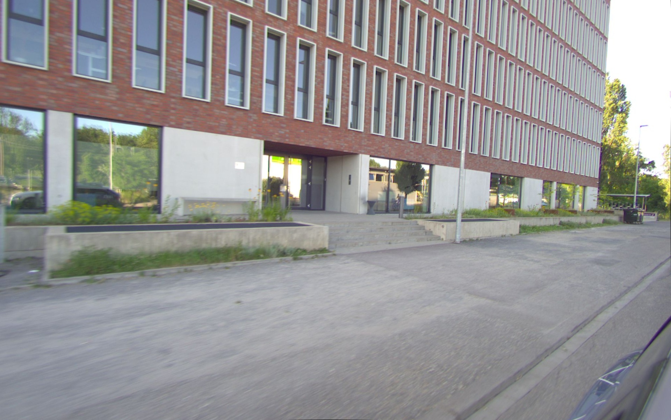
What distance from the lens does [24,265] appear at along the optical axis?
5782 mm

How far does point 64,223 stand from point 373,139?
38.8 ft

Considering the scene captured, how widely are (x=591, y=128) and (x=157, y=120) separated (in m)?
37.4

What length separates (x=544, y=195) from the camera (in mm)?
27122

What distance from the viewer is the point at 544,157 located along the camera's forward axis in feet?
87.6

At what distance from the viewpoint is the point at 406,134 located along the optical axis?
1714cm

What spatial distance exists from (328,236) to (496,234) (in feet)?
26.3

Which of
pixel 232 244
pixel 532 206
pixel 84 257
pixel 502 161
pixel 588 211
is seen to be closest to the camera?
pixel 84 257

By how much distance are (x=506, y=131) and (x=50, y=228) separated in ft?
79.2

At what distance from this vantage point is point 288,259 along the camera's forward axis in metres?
7.48

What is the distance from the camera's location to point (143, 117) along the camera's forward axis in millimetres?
10154

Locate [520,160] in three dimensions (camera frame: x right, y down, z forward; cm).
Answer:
(1340, -307, 2449)

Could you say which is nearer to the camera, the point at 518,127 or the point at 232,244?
the point at 232,244

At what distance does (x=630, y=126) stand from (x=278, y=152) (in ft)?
267

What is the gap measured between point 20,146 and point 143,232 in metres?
5.32

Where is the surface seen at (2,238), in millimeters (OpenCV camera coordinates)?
(-5668, 537, 5990)

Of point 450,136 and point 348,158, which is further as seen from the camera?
point 450,136

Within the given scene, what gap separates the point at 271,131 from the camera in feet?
41.6

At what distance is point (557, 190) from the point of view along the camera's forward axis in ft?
93.8

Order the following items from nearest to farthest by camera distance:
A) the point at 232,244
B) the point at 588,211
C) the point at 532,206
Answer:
the point at 232,244
the point at 532,206
the point at 588,211

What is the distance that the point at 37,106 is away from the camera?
8.73 metres

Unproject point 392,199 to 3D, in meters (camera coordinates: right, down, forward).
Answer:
(3.22, -0.34, 18.27)
